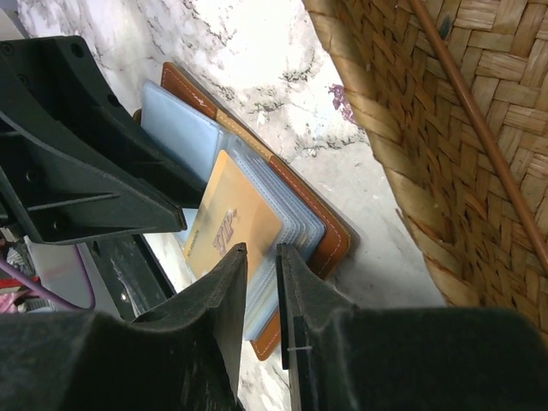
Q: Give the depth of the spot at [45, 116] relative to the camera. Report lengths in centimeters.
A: 16.2 cm.
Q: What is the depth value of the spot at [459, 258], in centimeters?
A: 5.4 cm.
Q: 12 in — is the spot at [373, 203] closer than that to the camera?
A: Yes.
